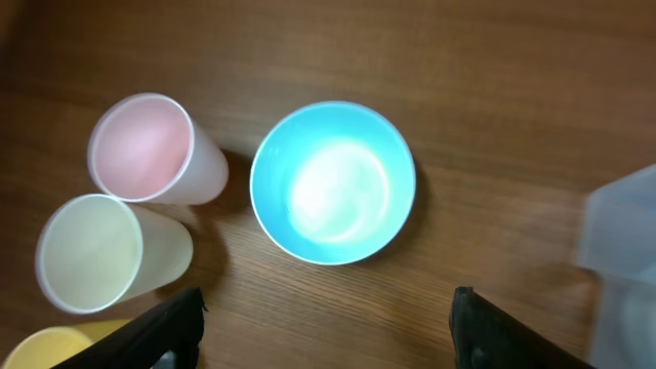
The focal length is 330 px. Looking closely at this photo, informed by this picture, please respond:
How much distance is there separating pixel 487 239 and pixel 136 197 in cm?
26.3

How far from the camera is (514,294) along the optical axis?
249 millimetres

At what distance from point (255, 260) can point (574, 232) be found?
253 millimetres

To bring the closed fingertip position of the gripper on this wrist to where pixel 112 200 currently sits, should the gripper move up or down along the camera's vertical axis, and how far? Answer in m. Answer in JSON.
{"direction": "up", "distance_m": 0.023}

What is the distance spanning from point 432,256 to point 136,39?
36.0 cm

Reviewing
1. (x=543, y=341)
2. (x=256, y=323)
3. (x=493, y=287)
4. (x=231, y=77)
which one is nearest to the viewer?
(x=543, y=341)

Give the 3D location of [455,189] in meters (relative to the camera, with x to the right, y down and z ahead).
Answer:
(0.103, 0.003, 0.270)

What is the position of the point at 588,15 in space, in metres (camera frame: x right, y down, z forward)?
(0.221, -0.144, 0.280)

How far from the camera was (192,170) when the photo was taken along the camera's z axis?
8.87 inches

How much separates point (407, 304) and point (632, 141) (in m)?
0.22

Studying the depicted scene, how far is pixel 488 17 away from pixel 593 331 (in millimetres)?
265

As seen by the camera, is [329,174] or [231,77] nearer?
[329,174]

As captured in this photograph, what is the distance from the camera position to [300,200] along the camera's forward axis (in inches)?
11.18

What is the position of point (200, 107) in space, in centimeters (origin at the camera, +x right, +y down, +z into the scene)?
(-12.3, -7.5, 31.8)

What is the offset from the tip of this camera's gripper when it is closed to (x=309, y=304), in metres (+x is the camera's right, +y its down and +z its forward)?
(-0.015, 0.063, 0.174)

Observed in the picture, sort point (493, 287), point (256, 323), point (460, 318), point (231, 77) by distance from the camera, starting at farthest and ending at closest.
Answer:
1. point (231, 77)
2. point (256, 323)
3. point (493, 287)
4. point (460, 318)

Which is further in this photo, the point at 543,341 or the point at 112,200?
the point at 112,200

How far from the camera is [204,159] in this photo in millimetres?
240

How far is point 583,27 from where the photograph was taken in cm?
27.9

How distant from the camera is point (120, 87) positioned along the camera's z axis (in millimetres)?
335

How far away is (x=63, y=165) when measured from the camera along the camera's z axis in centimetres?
32.7

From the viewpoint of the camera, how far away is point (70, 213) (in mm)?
228

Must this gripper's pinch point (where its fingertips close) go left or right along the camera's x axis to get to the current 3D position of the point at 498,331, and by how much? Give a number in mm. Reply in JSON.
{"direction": "right", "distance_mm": 37}

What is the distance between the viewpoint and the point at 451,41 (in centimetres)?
29.4

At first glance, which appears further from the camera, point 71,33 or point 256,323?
point 71,33

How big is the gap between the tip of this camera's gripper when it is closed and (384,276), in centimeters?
18.0

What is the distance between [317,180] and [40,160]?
28.6 centimetres
